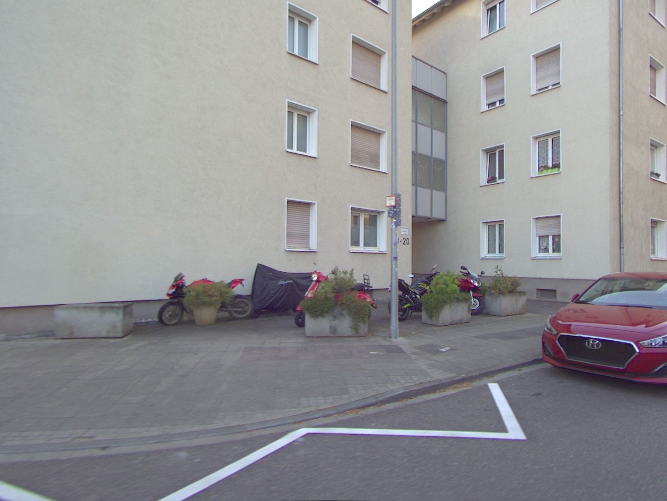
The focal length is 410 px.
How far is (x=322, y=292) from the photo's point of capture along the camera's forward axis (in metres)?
8.00

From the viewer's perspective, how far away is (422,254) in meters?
20.7

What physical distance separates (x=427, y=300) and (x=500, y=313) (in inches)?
114

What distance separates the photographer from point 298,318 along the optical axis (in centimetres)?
914

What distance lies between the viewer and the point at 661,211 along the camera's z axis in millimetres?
17189

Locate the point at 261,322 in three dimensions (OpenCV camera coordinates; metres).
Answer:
(-1.62, 1.53, 9.15)

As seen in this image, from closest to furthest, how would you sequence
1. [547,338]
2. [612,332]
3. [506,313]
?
[612,332], [547,338], [506,313]

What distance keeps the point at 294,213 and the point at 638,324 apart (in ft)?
29.6

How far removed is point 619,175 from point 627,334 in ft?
40.3

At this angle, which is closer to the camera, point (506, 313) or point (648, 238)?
point (506, 313)

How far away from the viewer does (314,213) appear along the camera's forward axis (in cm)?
1254

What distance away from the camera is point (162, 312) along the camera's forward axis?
8.83m

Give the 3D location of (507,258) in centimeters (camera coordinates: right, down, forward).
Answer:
(720, 31, 1704)

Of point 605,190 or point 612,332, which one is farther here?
point 605,190

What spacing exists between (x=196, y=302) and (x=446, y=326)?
5.21 metres

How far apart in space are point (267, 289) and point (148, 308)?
2.76m

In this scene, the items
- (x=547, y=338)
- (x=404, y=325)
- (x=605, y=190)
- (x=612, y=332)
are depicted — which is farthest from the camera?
(x=605, y=190)

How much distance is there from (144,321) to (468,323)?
729 centimetres

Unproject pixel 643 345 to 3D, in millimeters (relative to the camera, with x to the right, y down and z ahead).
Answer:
(3739, 1104, 4962)

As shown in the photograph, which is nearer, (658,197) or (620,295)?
(620,295)

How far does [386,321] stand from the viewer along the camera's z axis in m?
9.55

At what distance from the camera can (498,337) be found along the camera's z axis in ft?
26.0

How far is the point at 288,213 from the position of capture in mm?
12256
